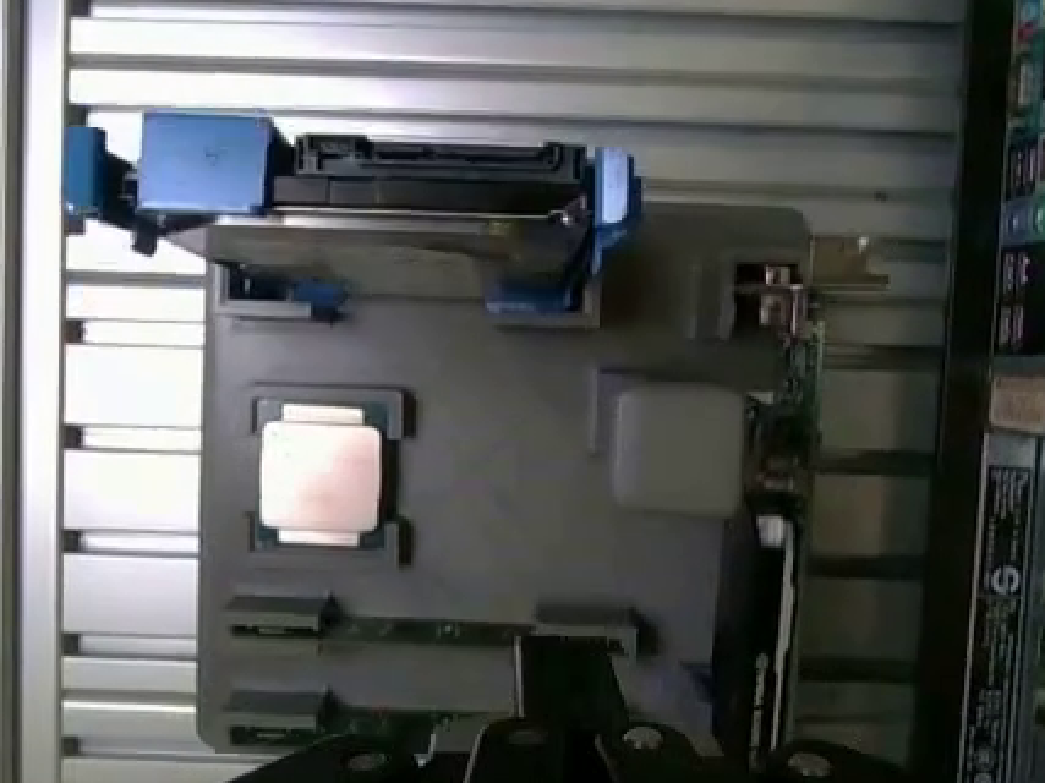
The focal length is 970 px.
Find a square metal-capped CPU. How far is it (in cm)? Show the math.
Position in the image: (319, 466)
Edges: (259, 479), (381, 485)
Span in the image = sqrt((381 - 259)**2 + (485 - 479)**2) = 122 px
True span ~ 4.3 cm
Distance = focal length * true span / span in the image = 970 * 4.3 / 122 = 34.2 cm
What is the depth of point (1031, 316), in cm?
31.0
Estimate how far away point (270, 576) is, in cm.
35.5
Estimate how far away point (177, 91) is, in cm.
35.8
